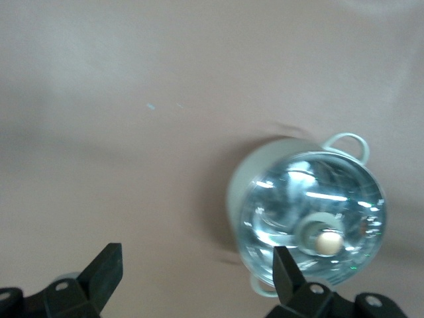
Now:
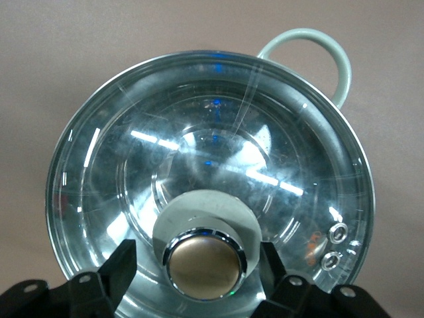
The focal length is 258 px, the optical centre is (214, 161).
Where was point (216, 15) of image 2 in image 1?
[279, 105]
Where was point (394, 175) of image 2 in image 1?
[389, 179]
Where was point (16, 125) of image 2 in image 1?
[163, 183]
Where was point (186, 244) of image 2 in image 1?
[319, 234]
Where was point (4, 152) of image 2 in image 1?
[156, 199]
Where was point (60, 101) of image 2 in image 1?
[189, 165]
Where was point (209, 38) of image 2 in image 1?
[276, 118]
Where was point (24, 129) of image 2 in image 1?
[168, 184]
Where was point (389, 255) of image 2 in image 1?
[392, 226]
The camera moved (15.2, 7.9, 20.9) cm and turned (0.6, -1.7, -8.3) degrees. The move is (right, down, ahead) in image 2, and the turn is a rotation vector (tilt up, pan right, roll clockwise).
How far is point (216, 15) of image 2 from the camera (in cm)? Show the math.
Match in image 1: (279, 105)
Lens distortion: small
Corrected for the turn = (279, 105) rotated by (-0.6, 1.7, 8.3) degrees = (294, 118)
Disparity in y = 118 - 15 = 103 px
Pixels from centre = 118 - 161 = -43 px
Depth = (focal length * move down - pixels from centre * move ahead) / disparity = (258 * 7.9 - (-43) * 20.9) / 103 = (2038.2 - (-898.7)) / 103 = 2936.9 / 103 = 28.5 cm
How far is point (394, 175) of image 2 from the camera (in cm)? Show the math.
Match in image 1: (389, 179)
Lens distortion: small
Corrected for the turn = (389, 179) rotated by (-0.6, 1.7, 8.3) degrees = (396, 208)
Disparity in y = 208 - 175 = 33 px
Pixels from centre = 208 - 161 = 47 px
Depth = (focal length * move down - pixels from centre * move ahead) / disparity = (258 * 7.9 - 47 * 20.9) / 33 = (2038.2 - 982.3) / 33 = 1055.9 / 33 = 32.0 cm
